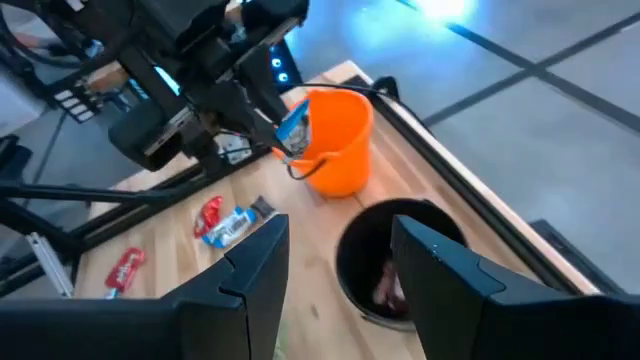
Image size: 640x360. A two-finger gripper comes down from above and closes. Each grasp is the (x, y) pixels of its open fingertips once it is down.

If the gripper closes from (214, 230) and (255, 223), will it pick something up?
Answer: No

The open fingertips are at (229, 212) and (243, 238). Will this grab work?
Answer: Yes

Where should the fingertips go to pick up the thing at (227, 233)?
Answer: [[230, 210], [241, 241]]

